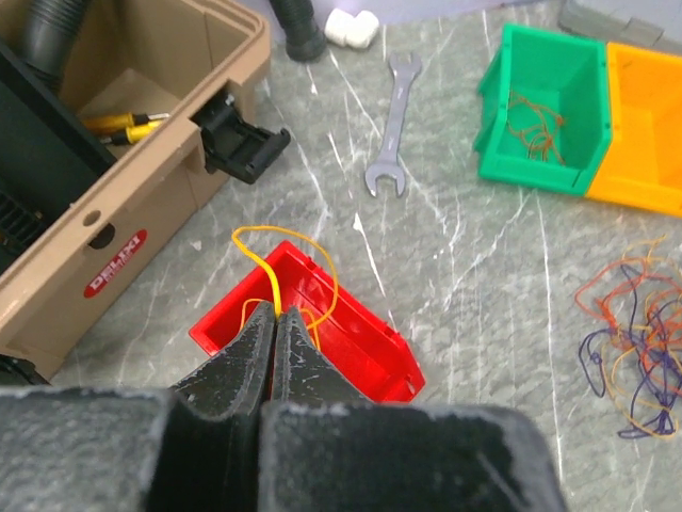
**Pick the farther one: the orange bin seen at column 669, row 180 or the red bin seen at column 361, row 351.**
The orange bin.

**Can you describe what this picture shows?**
A gripper holds a yellow strand over a red bin on a grey marbled surface, with an open toolbox, a wrench, coloured bins and tangled strands around it.

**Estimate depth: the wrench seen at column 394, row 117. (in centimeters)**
57.5 centimeters.

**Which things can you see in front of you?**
I can see a wrench, a tan toolbox, red, green and orange bins, yellow-handled tools, a white object, and a tangle of orange, red and purple strands.

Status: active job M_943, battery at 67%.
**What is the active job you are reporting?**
The active job is M_943.

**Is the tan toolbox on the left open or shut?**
It is open.

